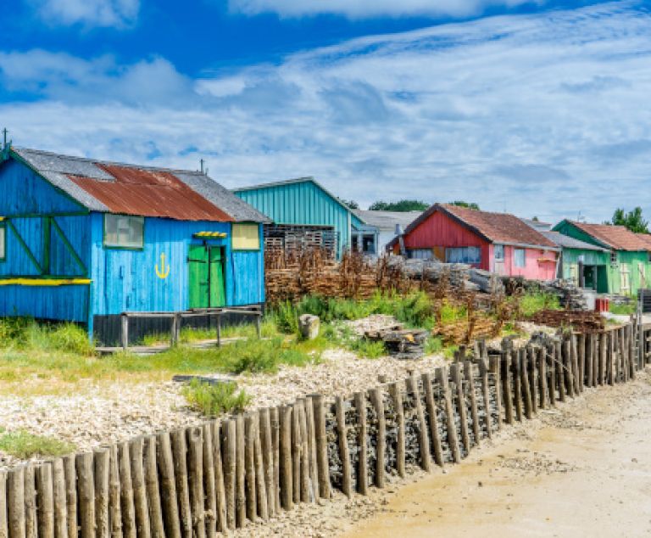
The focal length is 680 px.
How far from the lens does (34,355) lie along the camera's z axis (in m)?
14.9

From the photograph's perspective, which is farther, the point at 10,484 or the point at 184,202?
the point at 184,202

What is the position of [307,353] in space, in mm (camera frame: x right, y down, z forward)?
(-435, 2015, 16344)

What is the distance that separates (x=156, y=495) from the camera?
269 inches

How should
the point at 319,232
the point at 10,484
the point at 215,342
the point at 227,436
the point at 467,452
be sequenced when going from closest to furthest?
the point at 10,484
the point at 227,436
the point at 467,452
the point at 215,342
the point at 319,232

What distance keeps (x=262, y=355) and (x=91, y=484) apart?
7.73 meters

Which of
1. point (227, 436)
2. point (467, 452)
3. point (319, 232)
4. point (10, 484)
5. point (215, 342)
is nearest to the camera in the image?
point (10, 484)

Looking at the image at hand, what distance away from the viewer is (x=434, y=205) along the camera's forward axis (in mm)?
37094

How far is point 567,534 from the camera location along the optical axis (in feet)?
26.8

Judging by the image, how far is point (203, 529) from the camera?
7.22 meters

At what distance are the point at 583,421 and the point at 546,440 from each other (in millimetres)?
1755

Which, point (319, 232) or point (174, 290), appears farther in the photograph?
point (319, 232)

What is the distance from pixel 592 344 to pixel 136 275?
11367 millimetres

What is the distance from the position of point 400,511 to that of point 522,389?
18.1 feet

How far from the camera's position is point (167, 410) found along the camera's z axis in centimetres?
1055

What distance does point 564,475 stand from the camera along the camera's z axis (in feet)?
33.3

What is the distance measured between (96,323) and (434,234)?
24.3 meters

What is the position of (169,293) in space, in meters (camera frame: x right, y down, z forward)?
(-4.22, 0.66, 18.58)

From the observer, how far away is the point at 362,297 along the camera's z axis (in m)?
22.5

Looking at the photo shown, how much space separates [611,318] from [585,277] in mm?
18647

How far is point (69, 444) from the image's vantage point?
341 inches

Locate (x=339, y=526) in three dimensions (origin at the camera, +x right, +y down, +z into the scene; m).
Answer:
(0.17, 3.06, 8.13)

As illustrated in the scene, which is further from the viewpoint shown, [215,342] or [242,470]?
[215,342]
